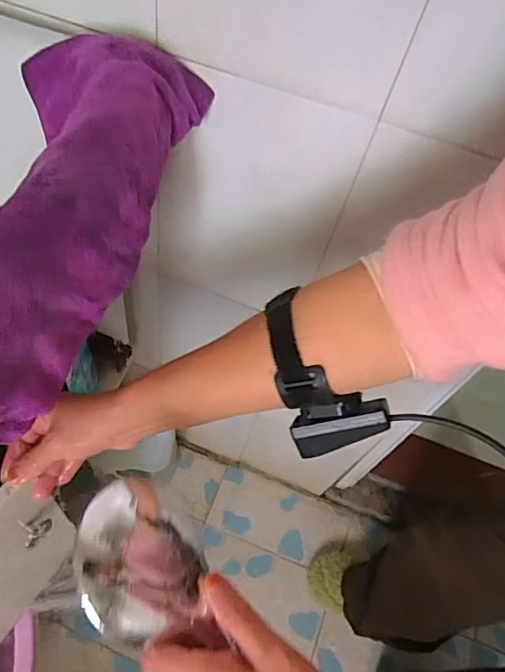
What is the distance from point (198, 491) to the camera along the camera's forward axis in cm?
115.7

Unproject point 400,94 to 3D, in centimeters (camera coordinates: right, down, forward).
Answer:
(11.1, -18.3, 42.9)

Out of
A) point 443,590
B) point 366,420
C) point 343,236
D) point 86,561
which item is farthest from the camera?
point 443,590

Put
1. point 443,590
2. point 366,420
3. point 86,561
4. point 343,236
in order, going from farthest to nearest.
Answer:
point 443,590 > point 343,236 > point 366,420 > point 86,561

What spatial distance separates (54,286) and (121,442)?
0.141m

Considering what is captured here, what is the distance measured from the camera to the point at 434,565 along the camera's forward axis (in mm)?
773

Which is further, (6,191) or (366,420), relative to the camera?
(6,191)

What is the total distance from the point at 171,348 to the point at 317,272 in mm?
440

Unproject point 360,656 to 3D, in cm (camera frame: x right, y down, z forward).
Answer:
(21.6, 64.3, 101.8)

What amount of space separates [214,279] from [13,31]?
33.6 cm

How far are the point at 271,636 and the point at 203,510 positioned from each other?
88.6 centimetres

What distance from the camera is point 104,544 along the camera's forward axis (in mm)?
324

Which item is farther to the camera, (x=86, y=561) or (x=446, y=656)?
(x=446, y=656)

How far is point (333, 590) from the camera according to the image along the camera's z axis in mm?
1029

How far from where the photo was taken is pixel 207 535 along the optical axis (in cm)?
111.0

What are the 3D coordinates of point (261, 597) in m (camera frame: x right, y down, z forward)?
(0.019, 0.553, 1.061)

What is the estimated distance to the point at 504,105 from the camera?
419mm

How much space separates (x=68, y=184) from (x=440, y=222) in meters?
0.235

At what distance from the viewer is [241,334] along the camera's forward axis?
36.8cm

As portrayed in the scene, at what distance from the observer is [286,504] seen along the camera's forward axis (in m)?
1.082

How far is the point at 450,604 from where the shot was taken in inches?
31.09

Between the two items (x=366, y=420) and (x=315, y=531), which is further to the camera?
(x=315, y=531)

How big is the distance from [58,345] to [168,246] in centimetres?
31.0
